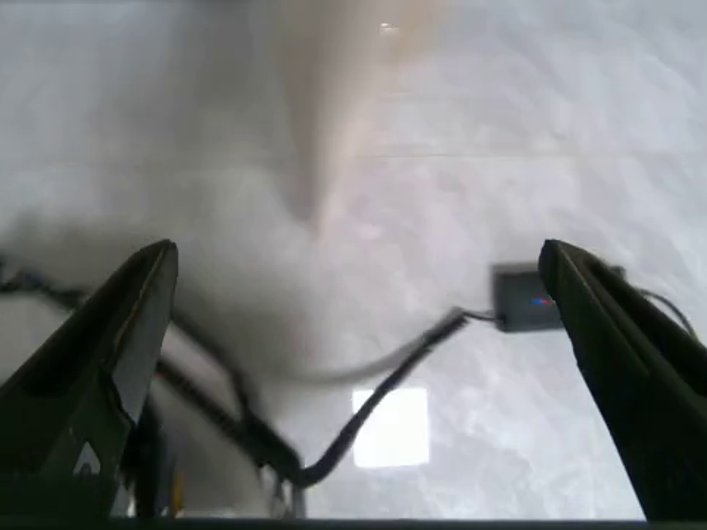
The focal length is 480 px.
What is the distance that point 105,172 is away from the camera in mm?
745

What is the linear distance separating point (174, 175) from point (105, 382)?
29.15 inches

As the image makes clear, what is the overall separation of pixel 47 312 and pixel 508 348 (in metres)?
0.65

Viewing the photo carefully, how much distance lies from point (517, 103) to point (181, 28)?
1.864 feet

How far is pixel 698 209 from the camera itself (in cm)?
82.7

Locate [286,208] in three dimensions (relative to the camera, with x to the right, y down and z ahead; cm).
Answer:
(-10.9, -9.1, 77.2)

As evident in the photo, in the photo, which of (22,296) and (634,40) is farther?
(634,40)

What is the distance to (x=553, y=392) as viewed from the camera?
0.80m

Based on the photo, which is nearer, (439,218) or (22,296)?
(22,296)

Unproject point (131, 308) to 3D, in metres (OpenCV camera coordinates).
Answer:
(-0.042, 0.008, 0.088)

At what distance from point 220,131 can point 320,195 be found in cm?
19.2

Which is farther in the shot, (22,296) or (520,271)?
(520,271)

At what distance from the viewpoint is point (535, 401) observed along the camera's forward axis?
79.1 centimetres

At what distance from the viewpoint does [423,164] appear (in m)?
0.80

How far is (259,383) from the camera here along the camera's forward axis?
75.3 cm

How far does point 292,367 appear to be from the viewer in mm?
760

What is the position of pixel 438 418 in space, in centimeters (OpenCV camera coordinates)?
(13.4, 24.5, 77.6)

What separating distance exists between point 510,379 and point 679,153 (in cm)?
47.7

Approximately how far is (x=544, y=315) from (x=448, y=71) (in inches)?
17.01

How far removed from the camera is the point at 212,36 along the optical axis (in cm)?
76.9

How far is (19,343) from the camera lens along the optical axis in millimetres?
483
